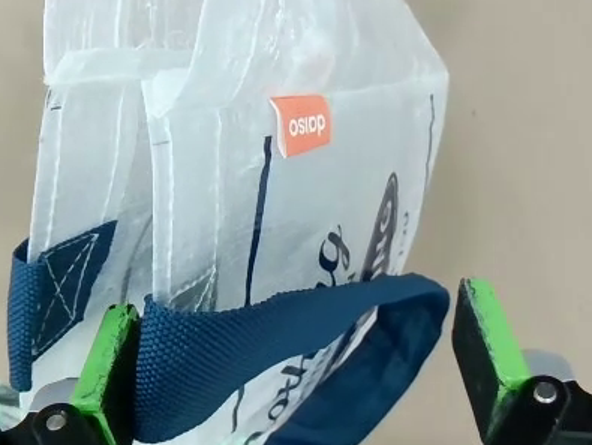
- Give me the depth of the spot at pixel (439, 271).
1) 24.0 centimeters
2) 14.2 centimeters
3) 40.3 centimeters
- 3)
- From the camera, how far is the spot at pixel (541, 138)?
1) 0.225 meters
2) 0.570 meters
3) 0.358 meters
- 3)
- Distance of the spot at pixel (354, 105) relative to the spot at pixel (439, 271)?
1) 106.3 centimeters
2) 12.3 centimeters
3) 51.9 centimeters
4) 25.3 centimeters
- 4)
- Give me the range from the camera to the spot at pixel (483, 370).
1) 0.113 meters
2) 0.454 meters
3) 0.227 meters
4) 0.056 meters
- 1)
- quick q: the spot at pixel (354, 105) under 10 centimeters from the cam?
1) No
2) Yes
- 1)
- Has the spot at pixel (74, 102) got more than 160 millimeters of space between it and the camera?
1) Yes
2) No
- 2)
